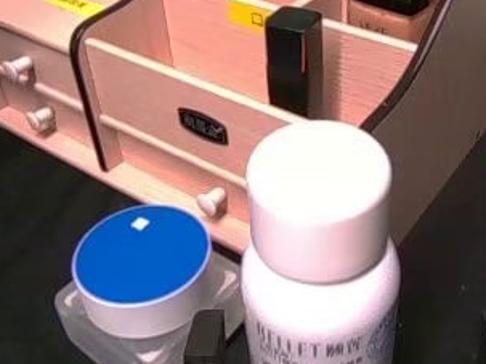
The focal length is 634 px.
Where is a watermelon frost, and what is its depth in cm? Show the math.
Location: (141, 281)
Edges: (76, 289), (210, 255)
Span in the image = √((210 - 76)² + (289 - 255)²) = 138 px
Physical span ≈ 5.0 cm
Distance from the camera = focal length · physical span / span in the image = 634 · 5.0 / 138 = 23.0 cm
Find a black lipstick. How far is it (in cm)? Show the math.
Location: (294, 57)
Edges: (268, 62), (321, 62)
Span in the image = 321 - 268 = 53 px
Physical span ≈ 2.3 cm
Distance from the camera = focal length · physical span / span in the image = 634 · 2.3 / 53 = 27.5 cm
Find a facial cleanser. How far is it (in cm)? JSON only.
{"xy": [319, 308], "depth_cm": 15.5}
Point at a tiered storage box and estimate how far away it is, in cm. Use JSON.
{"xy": [450, 84], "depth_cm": 30.5}
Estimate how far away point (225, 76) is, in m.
0.354
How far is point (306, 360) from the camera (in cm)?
16.2
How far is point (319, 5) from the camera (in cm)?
33.9
